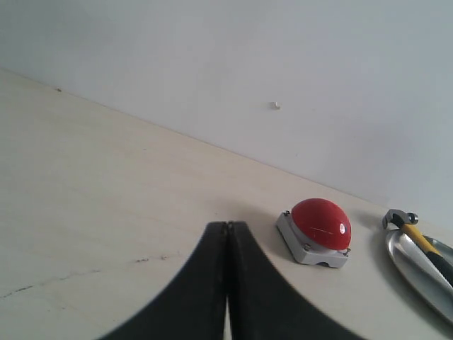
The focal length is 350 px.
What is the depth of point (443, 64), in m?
0.604
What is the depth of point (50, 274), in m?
0.319
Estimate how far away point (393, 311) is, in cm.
46.4
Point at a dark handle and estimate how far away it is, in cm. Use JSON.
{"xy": [442, 265], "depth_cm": 57.9}
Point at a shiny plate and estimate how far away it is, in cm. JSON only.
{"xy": [420, 273], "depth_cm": 57.1}
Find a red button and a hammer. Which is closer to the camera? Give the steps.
Red button: pixel (320, 219), depth ≈ 47.2 cm
Hammer: pixel (405, 221), depth ≈ 65.5 cm
Depths: 47.2 < 65.5
Closer: red button
